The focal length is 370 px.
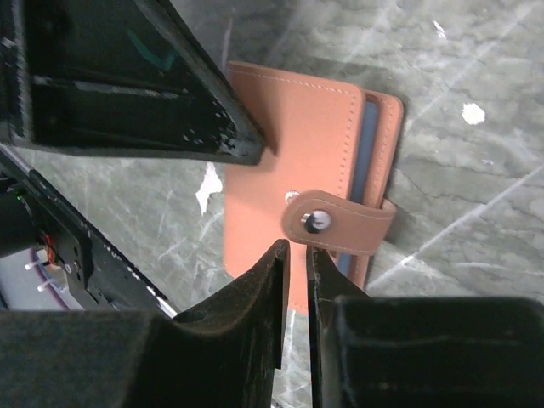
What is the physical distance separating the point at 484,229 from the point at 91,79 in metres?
0.15

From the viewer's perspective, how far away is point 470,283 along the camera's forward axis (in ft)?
0.45

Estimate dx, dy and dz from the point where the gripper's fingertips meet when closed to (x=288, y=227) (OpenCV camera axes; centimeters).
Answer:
(-0.4, -0.9, -0.4)

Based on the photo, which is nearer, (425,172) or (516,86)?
(516,86)

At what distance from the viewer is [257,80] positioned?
6.02 inches

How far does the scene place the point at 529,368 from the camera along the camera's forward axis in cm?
2.9

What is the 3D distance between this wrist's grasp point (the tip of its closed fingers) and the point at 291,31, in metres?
0.09

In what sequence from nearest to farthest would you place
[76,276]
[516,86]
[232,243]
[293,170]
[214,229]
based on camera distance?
[516,86] → [293,170] → [232,243] → [214,229] → [76,276]

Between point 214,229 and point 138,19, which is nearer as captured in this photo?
point 138,19

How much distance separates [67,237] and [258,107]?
0.979 ft

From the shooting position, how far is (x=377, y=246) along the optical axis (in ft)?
0.49

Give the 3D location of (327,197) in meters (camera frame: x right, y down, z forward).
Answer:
(0.022, -0.002, 0.141)

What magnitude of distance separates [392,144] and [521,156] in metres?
0.04

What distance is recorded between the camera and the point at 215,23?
0.593 ft

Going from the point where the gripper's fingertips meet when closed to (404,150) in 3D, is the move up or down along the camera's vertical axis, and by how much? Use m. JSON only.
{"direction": "up", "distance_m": 0.038}

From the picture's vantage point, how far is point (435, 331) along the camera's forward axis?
0.104ft

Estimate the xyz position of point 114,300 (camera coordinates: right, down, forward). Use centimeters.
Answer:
(-15.1, 9.3, 37.3)

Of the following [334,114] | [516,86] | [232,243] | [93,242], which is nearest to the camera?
[516,86]

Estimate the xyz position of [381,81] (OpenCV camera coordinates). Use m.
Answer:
(0.041, -0.047, 0.135)

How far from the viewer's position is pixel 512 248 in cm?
12.2

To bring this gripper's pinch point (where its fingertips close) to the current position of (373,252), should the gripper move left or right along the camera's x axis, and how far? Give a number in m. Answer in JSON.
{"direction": "right", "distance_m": 0.032}

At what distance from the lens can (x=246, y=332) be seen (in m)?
0.07

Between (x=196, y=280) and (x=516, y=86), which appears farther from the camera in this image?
(x=196, y=280)

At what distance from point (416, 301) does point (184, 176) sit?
0.22 meters

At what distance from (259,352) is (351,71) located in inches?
4.31

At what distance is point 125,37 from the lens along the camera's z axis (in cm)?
12.7

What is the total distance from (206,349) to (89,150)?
0.356 ft
